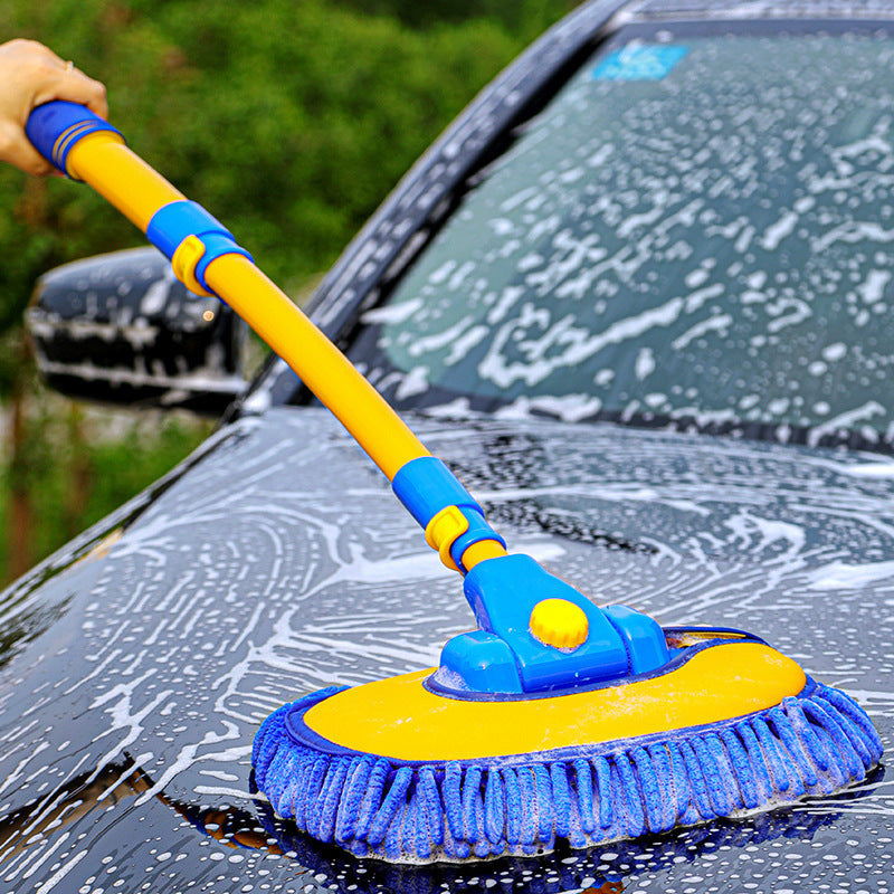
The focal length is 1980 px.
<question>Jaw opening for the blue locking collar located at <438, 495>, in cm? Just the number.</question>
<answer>3.1</answer>
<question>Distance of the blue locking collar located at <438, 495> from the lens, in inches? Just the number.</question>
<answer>42.2</answer>
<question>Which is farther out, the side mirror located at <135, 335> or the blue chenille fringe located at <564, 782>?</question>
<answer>side mirror</answer>
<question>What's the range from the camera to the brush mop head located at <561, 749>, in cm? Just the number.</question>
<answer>92.2</answer>
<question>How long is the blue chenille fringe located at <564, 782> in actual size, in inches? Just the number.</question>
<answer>11.1</answer>
